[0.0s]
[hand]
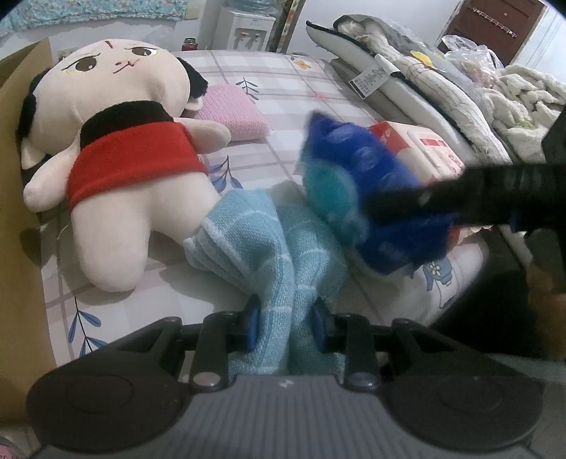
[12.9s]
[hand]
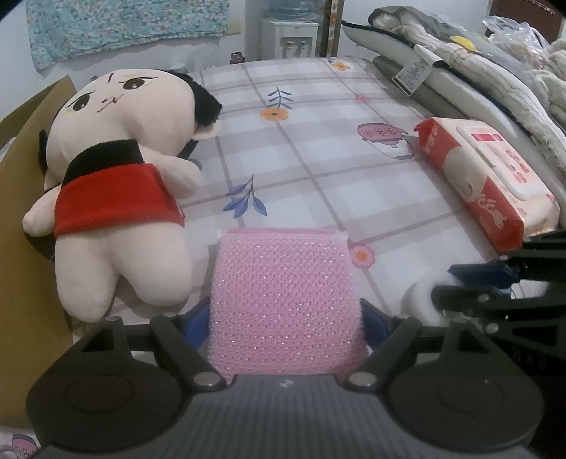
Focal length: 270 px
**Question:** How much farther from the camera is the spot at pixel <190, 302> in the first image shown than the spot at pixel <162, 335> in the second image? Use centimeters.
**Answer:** 8.2 cm

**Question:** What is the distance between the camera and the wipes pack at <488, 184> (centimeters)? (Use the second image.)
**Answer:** 18.7 cm

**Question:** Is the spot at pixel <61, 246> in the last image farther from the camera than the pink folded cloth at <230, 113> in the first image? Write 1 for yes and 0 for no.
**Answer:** 0

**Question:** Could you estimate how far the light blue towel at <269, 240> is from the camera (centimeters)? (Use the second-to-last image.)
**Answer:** 13.2 cm

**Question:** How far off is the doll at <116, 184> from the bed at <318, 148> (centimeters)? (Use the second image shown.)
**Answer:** 19.4 cm

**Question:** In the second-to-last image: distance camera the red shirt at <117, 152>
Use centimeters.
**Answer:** 11.9 cm

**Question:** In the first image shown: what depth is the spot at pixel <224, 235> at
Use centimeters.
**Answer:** 13.4 cm

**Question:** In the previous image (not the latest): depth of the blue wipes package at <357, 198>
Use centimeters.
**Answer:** 16.0 cm

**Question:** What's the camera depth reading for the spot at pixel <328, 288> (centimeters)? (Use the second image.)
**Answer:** 12.8 cm

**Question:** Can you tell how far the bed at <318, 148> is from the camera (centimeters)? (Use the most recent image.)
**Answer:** 25.8 cm

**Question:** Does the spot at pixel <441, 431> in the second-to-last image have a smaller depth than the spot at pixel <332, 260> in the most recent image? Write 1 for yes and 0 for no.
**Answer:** 1

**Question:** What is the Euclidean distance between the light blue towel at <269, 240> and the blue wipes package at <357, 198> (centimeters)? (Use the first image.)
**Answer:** 6.5 cm

